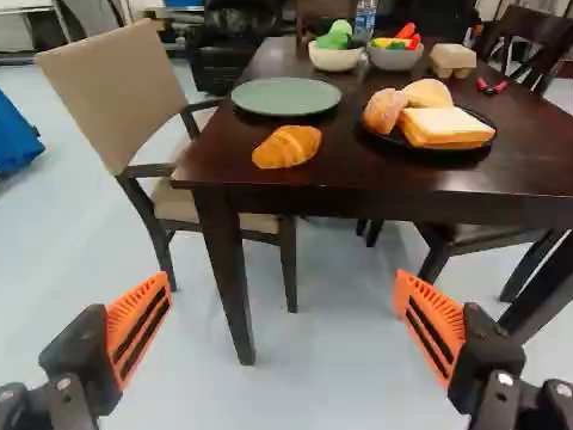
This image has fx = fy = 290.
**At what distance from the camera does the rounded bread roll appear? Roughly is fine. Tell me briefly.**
The rounded bread roll is at a depth of 52cm.

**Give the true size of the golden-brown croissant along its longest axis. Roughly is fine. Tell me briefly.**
The longest measurement of the golden-brown croissant is around 10cm.

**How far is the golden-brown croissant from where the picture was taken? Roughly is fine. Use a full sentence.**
From where the picture was taken, the golden-brown croissant is about 44cm away.

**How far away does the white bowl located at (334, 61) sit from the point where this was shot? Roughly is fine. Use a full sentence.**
The distance from the camera to the white bowl located at (334, 61) comes out to 83cm.

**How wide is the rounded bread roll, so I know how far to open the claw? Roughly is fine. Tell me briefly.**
Edge to edge, the rounded bread roll spans 6cm.

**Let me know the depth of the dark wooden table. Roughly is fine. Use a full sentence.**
The dark wooden table appears at a camera distance of 41cm.

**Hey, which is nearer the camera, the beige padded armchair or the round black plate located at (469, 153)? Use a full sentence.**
The beige padded armchair and the round black plate located at (469, 153) differ in depth, and the closer of them is the round black plate.

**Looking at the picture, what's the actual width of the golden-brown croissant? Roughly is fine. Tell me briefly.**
For the golden-brown croissant, the width is 7cm.

